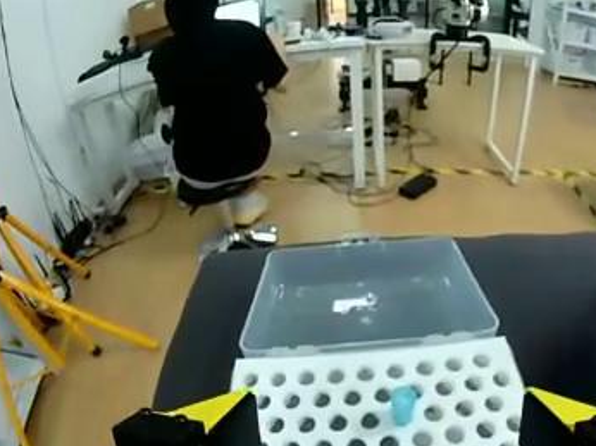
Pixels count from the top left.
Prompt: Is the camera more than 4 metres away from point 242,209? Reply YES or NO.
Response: NO

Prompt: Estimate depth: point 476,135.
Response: Estimated at 2.19 metres.

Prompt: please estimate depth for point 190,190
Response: 1.31 metres or so.

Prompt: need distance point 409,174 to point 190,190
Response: ~1.14 metres

